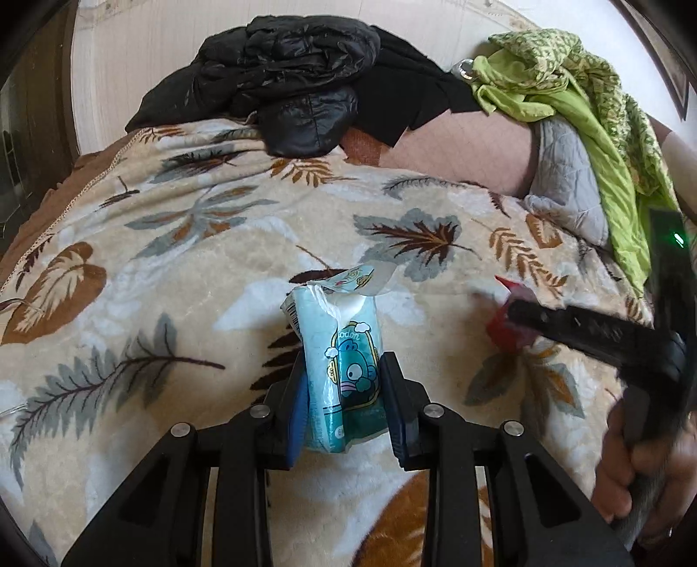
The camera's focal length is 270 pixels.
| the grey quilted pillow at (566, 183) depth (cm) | 41 |
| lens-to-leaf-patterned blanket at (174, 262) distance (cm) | 18 |
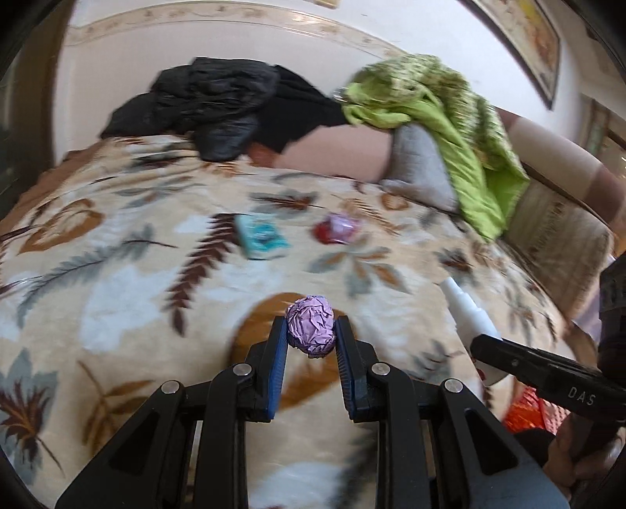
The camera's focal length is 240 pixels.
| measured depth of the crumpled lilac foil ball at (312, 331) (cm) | 11 |
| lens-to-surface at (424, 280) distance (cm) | 36 |
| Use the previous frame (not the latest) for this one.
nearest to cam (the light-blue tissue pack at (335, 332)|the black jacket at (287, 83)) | light-blue tissue pack |
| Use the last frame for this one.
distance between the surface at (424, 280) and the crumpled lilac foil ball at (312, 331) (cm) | 31 |
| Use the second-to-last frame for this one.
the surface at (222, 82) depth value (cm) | 33 |
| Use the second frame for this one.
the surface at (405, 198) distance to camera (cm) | 68 |
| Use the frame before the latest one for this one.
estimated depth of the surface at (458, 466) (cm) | 5 |
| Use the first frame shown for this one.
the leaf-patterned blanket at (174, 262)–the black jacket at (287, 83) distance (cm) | 36 |
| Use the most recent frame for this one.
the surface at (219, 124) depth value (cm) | 51 |
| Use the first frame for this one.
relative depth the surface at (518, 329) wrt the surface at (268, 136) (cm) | -19 |
